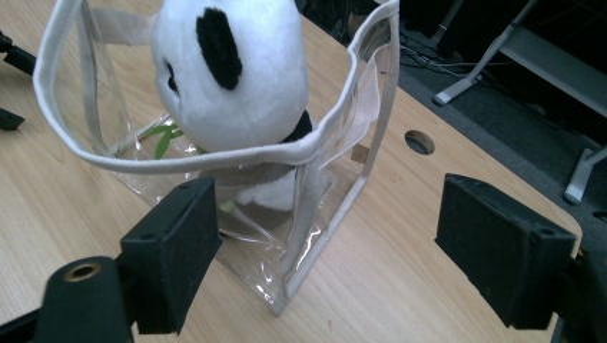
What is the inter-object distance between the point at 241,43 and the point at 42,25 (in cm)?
44.0

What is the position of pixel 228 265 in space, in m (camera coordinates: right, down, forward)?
(-0.070, 0.089, 0.296)

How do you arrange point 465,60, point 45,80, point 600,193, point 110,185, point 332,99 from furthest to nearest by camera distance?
1. point 465,60
2. point 600,193
3. point 332,99
4. point 110,185
5. point 45,80

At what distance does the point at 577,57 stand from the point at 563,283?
2.053 metres

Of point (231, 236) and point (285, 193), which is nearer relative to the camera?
point (285, 193)

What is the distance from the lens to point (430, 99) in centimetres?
170.3

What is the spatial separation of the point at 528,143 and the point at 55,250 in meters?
2.013

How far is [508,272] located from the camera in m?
0.069

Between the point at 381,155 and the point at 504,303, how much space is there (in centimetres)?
36.9

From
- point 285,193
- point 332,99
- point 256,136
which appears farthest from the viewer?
point 332,99

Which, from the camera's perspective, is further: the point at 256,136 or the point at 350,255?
the point at 350,255

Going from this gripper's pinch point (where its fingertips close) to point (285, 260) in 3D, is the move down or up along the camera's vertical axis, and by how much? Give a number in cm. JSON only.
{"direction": "down", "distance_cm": 4.9}

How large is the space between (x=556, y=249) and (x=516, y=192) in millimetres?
468

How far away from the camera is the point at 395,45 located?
253mm

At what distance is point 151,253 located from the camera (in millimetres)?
62

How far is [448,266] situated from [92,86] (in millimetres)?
388

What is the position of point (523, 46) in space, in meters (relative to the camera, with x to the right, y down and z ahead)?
(1.150, -0.657, 1.604)

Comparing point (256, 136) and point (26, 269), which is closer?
point (256, 136)

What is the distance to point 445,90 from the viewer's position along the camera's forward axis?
1.724 meters

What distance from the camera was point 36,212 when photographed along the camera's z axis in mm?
285

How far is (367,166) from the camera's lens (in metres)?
0.377

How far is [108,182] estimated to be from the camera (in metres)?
0.317

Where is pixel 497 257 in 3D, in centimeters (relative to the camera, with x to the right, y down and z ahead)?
(4.6, 2.0, 7.3)

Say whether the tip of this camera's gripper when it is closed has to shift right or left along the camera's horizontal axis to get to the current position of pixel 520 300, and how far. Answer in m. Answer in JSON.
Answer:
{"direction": "right", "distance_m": 0.038}

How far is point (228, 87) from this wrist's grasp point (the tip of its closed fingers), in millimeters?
88

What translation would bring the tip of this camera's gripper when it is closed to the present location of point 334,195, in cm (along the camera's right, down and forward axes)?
(2.9, 1.9, 25.8)

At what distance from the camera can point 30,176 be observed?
303 millimetres
